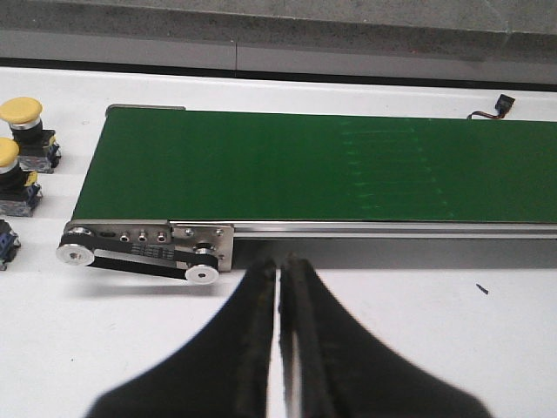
(1) Tell me how far into the scene the spot at (396, 259) sits, measured from the camera.
[1] 2080 millimeters
[2] 431 millimeters
[3] 1231 millimeters
[4] 728 millimeters
Solution: [2]
(2) What is the depth value of the spot at (236, 342)?
[1] 26 millimeters
[2] 43 millimeters
[3] 16 millimeters
[4] 71 millimeters
Solution: [4]
(3) How much is the distance from the spot at (541, 27) to the spot at (489, 244)?
[1] 354 millimeters
[2] 1685 millimeters
[3] 773 millimeters
Solution: [1]
(4) Judge whether the spot at (528, 245) lies more than 200 millimeters away from the camera.
[1] Yes
[2] No
Solution: [1]
(5) Say whether the spot at (541, 27) is located less than 300 millimeters from the camera that shot this.
[1] Yes
[2] No
Solution: [2]
(6) Do you think the spot at (325, 137) or the spot at (487, 79) is closer to the camera?
[1] the spot at (487, 79)
[2] the spot at (325, 137)
Solution: [2]
(7) Estimate the camera's range to the spot at (489, 244).
[1] 971 millimeters
[2] 2074 millimeters
[3] 454 millimeters
[4] 4431 millimeters
Solution: [3]
